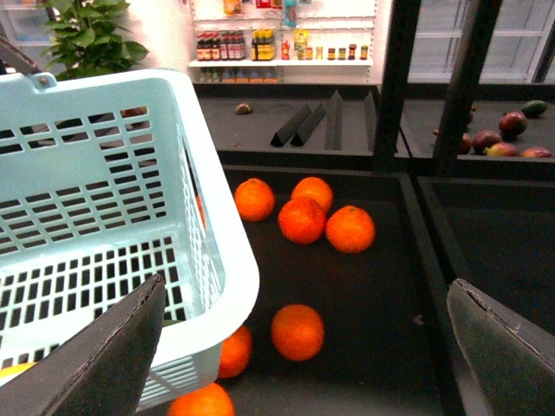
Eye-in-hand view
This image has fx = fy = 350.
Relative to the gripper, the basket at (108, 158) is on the left.
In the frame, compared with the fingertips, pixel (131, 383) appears lower.
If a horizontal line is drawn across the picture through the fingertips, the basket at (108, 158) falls above it.
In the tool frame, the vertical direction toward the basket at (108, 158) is down.
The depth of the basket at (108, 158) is 376 mm.
